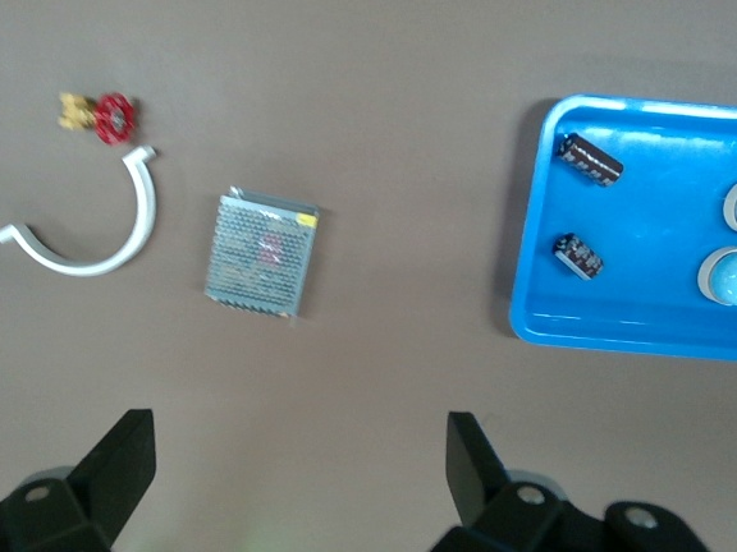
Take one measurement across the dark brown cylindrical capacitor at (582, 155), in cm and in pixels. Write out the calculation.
True span ~ 6.6 cm
Opposite edges: (563, 142), (617, 179)
Span in the image = sqrt((617 - 563)**2 + (179 - 142)**2) = 65 px
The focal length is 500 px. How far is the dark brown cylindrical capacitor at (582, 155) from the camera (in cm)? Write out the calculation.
Depth = focal length * true span / span in the image = 500 * 6.6 / 65 = 50.8 cm
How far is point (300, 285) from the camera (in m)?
0.52
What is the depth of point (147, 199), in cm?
52.9
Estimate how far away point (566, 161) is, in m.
0.50
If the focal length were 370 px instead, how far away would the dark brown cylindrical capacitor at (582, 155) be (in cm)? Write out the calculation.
Depth = focal length * true span / span in the image = 370 * 6.6 / 65 = 37.6 cm
